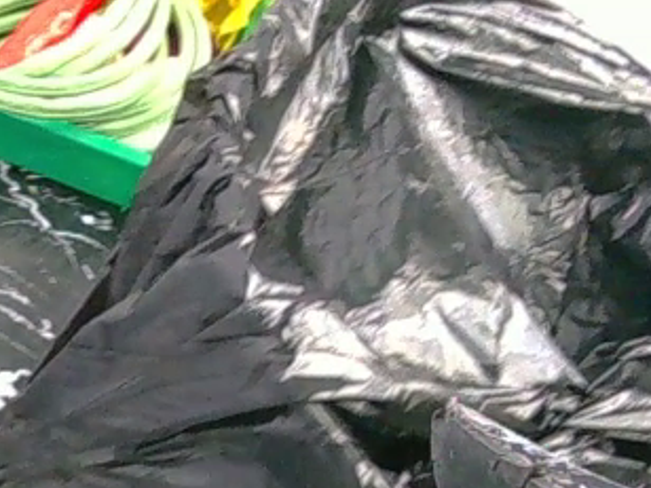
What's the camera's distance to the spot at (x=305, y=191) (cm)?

27.3 cm.

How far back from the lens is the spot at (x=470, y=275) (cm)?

26.6 cm.

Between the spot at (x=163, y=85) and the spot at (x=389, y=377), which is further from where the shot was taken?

The spot at (x=163, y=85).

